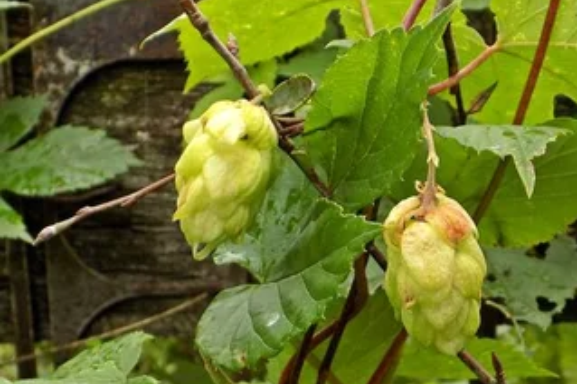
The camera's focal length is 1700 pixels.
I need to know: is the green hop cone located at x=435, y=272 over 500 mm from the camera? No
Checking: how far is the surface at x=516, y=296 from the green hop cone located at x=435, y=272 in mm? 165 mm
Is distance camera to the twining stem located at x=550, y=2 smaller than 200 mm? No
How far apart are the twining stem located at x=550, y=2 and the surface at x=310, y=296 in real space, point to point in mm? 101 mm
